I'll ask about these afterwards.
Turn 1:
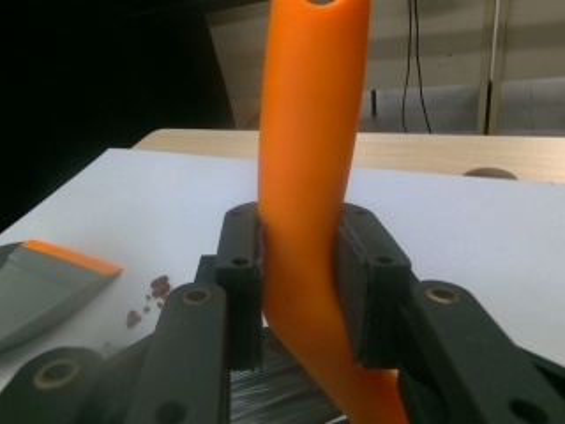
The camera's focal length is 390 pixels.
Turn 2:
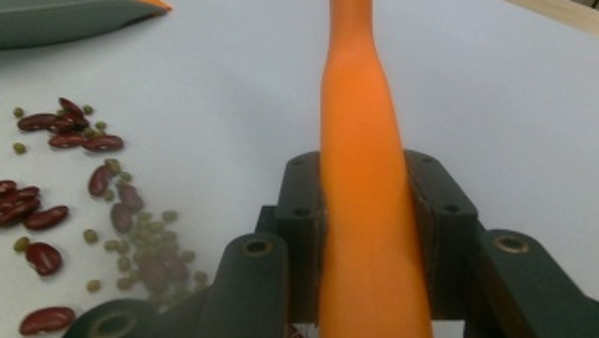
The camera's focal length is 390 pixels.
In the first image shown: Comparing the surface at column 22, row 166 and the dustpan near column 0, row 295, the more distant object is the surface at column 22, row 166.
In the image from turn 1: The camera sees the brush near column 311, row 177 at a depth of 8.3 cm.
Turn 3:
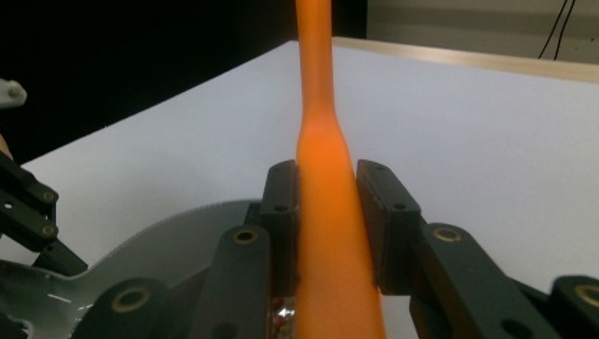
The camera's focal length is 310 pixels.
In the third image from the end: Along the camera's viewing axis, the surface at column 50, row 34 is 94.0 cm out.
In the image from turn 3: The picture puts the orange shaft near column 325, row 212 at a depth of 9.0 cm.
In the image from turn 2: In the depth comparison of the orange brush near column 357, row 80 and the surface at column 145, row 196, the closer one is the orange brush near column 357, row 80.
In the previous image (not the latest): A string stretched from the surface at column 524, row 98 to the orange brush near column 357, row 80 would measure 17.9 cm.
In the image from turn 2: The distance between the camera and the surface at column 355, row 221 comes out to 8.0 cm.
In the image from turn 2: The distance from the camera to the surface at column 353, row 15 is 10.1 cm.
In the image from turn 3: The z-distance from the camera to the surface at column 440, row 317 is 6.4 cm.
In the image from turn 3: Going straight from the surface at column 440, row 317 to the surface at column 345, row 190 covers 4.3 cm.
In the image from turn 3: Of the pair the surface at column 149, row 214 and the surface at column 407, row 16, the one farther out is the surface at column 407, row 16.
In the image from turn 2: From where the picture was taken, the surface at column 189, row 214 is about 16.9 cm away.
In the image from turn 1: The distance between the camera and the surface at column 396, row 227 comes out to 33.1 cm.
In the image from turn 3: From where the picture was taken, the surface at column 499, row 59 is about 41.3 cm away.
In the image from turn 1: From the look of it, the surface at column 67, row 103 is 96.5 cm from the camera.
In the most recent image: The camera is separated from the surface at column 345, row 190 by 9.7 cm.
